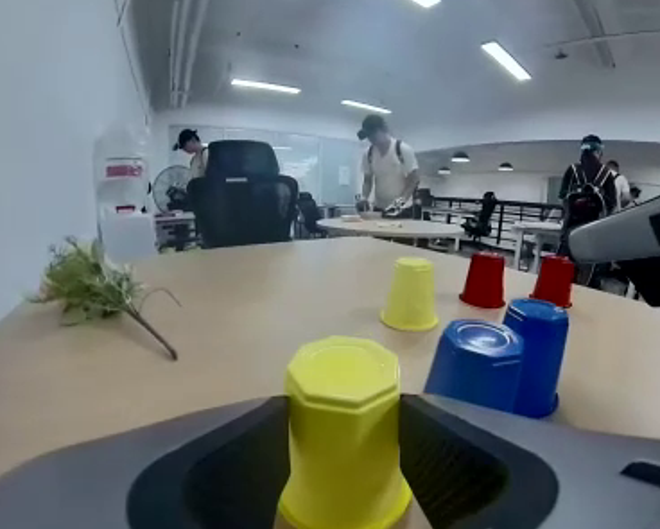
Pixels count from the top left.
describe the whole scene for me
A light wood table has yellow, red and blue cups standing upside down on it, plus a sprig of greenery on the left. Behind it is an open office-like room with desks, black chairs and several people. Ceiling lights are on and the walls are white.

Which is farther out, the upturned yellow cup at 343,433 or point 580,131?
point 580,131

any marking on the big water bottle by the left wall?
Yes, there's a red label on it.

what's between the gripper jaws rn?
An upside-down yellow cup is between the two dark jaws.

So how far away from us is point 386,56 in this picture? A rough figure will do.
~14 feet

